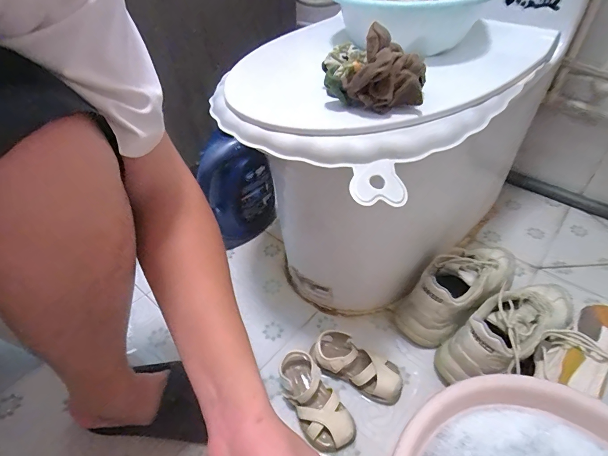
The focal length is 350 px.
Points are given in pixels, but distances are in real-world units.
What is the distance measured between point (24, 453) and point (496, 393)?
0.672 meters

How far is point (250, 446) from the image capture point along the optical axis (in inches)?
11.36

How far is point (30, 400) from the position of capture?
57.3cm

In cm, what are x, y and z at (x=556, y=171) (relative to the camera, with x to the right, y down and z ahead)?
(69.3, -15.6, 97.2)

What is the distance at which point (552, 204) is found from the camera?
944 mm

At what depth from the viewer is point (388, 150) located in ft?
1.216

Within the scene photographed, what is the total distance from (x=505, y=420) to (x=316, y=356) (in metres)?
0.272

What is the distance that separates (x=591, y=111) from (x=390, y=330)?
0.671 m

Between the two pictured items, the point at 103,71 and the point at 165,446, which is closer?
the point at 103,71

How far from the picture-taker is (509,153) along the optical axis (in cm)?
103.6

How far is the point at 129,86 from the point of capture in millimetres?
262

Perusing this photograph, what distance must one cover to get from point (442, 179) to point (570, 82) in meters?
0.538

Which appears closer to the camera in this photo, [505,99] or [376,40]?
[376,40]

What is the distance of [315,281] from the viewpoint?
679 millimetres

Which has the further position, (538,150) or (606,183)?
(538,150)

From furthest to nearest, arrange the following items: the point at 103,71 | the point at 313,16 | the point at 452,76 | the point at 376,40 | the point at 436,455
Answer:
the point at 313,16 > the point at 452,76 > the point at 436,455 > the point at 376,40 > the point at 103,71

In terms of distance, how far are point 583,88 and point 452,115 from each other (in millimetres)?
597

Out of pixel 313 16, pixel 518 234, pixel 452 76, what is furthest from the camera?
pixel 313 16

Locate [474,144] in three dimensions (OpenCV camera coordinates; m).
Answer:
(0.525, -0.256, 1.091)

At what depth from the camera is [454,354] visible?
568mm

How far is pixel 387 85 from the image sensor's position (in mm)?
362

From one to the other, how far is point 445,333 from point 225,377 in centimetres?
45.0

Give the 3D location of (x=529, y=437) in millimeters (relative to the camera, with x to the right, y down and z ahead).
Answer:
(278, 259, 436)
